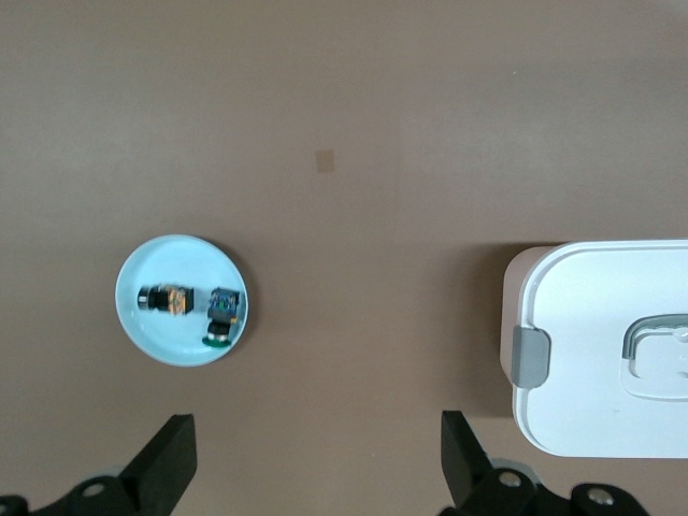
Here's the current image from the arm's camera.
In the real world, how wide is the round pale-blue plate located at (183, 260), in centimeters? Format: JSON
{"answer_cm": 18.4}
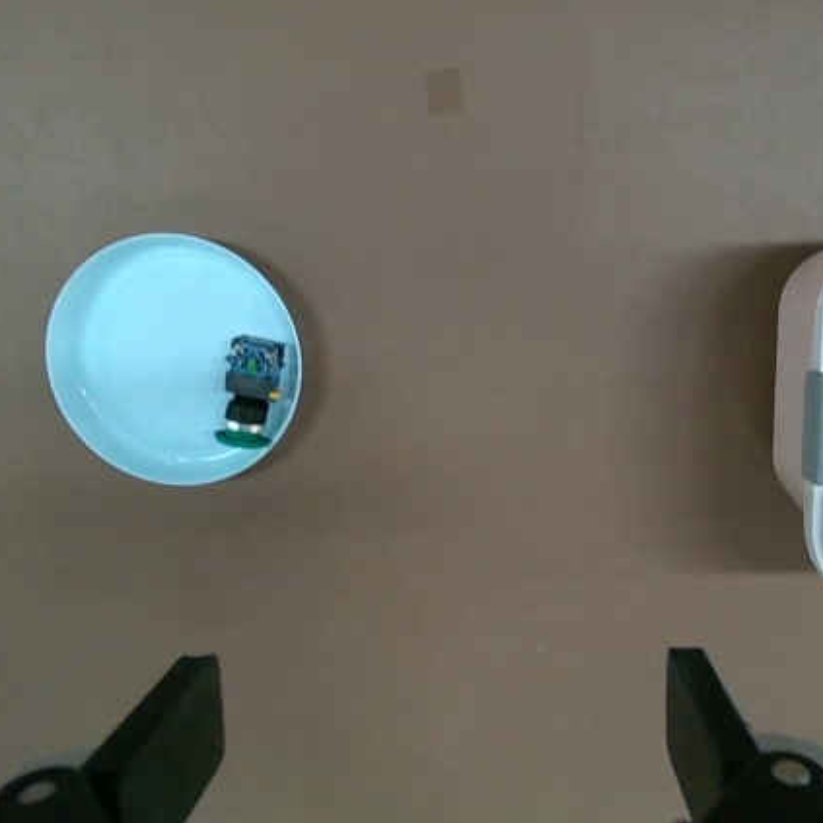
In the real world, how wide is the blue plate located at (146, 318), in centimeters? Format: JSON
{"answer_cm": 18.3}
